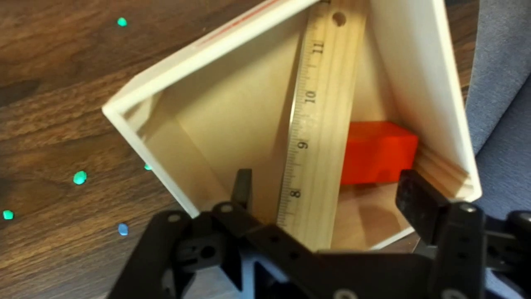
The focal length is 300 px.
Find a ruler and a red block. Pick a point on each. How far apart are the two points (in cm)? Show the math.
Ruler: at (319, 136), depth ≈ 15.6 cm
Red block: at (377, 153), depth ≈ 17.4 cm
Difference in the image plane ≈ 3.8 cm
Depth difference = 17.4 − 15.6 = 1.8 cm
Straight-line distance = √(difference in the image plane² + depth difference²) = √(3.8² + 1.8²) = 4.2 cm
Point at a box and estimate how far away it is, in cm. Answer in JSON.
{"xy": [408, 62], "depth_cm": 15.3}
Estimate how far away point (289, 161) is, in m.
0.156
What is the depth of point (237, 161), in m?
0.195
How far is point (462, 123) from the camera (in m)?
0.139
